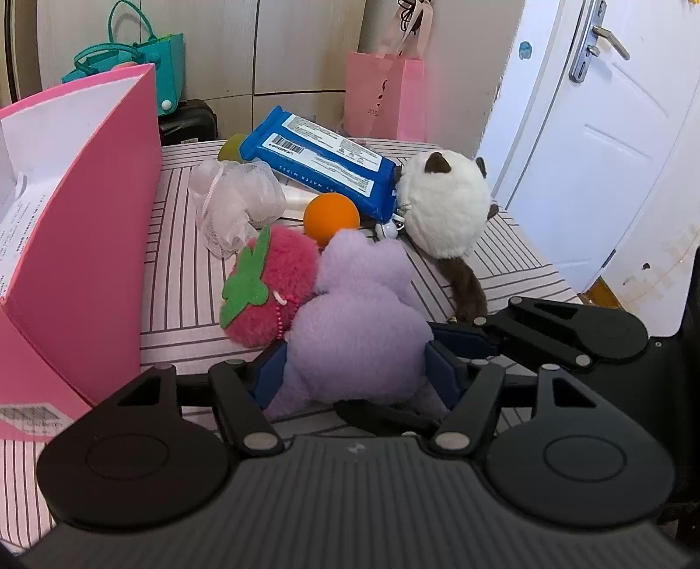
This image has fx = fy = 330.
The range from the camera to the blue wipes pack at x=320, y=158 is 24.5 centimeters.
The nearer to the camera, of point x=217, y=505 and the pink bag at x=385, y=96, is point x=217, y=505.
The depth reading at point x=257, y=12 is 70.1 centimeters.
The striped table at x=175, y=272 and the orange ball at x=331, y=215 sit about 11.5 centimeters from each other.
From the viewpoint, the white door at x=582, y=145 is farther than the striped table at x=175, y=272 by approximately 41.0 centimeters.
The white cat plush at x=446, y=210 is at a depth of 22.3 centimeters.
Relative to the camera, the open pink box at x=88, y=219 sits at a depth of 10.2 centimeters.
